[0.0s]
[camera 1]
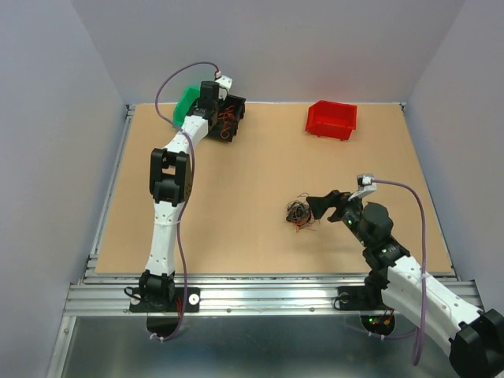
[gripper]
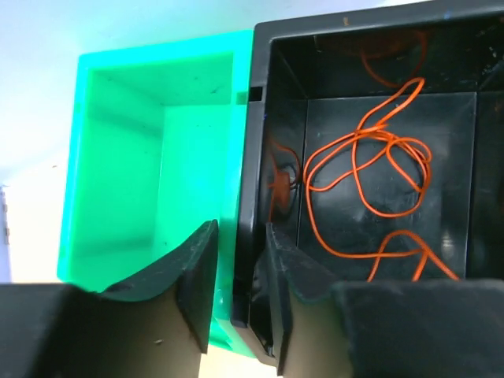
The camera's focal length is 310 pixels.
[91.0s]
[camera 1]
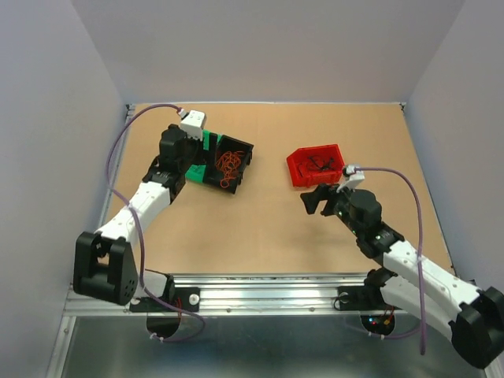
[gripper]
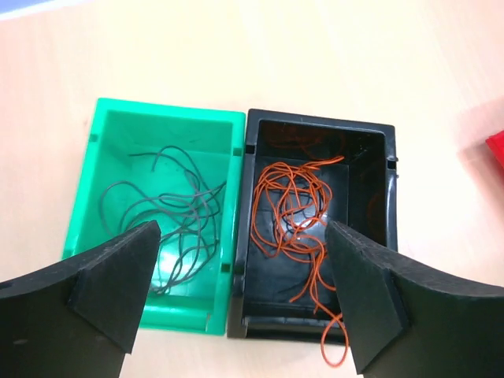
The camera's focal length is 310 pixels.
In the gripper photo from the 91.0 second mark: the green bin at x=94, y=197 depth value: 0.257 m.
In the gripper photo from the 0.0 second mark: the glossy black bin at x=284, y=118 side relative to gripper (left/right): Right.
